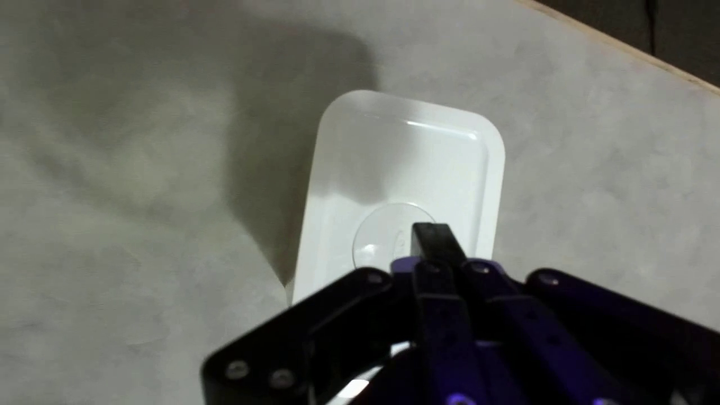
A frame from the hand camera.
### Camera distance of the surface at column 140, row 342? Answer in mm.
347 mm

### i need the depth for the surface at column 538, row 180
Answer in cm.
41.8 cm

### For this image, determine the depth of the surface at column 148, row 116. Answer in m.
0.339 m

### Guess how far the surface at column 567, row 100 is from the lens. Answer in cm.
42.1 cm

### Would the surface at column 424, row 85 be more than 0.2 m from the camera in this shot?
yes

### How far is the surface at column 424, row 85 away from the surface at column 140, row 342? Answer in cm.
33.6 cm

